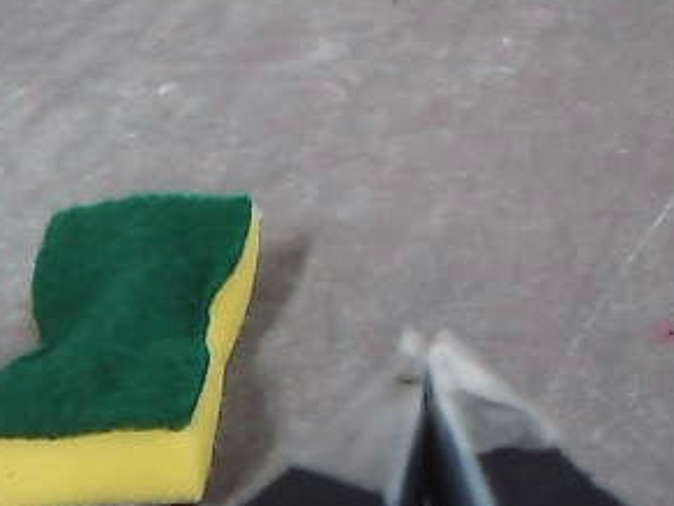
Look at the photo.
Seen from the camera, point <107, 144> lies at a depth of 45.2 cm.
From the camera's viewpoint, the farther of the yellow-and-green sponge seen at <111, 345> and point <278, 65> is point <278, 65>.
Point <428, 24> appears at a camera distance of 49.1 cm.
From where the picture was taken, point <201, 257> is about 32.4 cm away.
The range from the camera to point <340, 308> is 33.7 cm.
